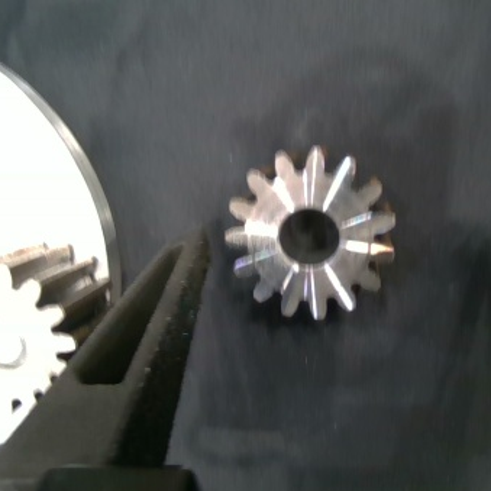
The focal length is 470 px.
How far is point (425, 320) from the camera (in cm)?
14.3
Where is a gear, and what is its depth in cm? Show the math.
Location: (288, 212)
Endpoints: (301, 299), (322, 152)
Size in the image = √((322 - 301)² + (299 - 152)²) = 148 px
Physical size ≈ 3.7 cm
Distance = focal length × physical size / size in the image = 470 × 3.7 / 148 = 11.8 cm
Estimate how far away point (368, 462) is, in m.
0.16
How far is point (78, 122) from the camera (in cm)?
13.7
